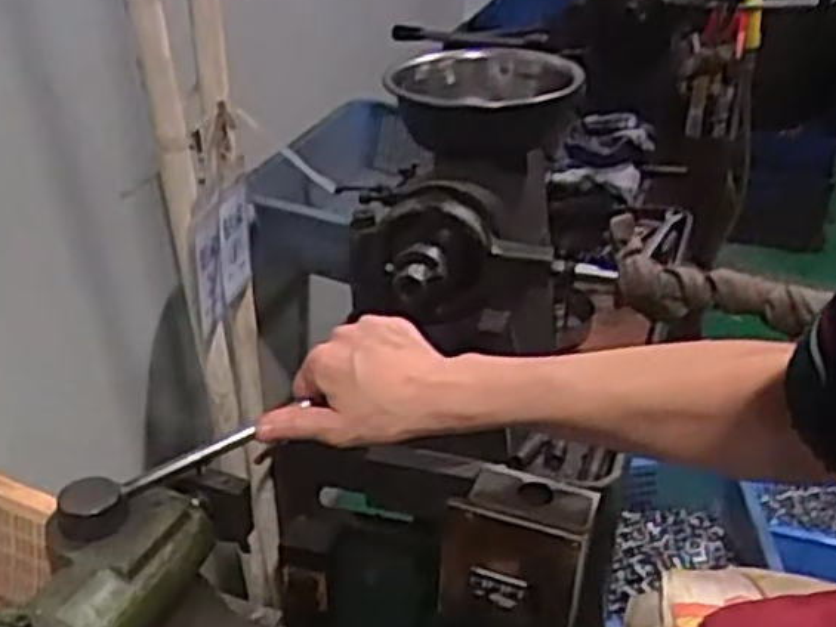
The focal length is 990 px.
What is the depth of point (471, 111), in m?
0.892
